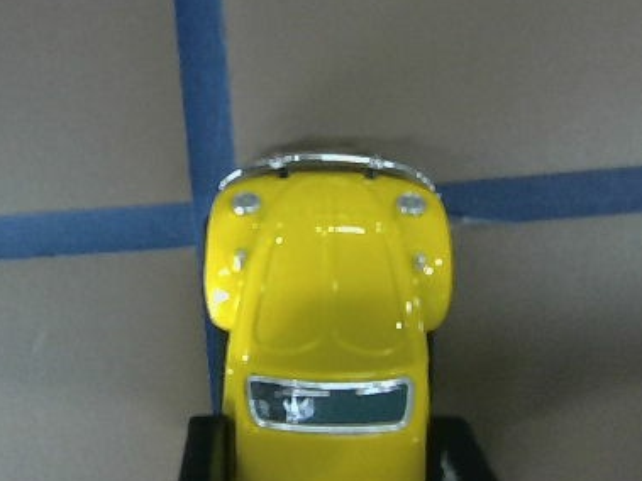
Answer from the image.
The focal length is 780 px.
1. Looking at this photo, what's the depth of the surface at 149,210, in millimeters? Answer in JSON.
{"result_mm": 172}
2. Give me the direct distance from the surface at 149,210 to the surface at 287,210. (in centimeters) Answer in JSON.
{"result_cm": 4.2}
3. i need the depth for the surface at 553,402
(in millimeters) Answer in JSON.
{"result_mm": 183}
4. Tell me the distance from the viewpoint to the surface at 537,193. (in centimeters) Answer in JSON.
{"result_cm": 17.2}
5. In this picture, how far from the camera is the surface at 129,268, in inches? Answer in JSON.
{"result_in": 6.9}
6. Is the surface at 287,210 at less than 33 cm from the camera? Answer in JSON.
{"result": true}
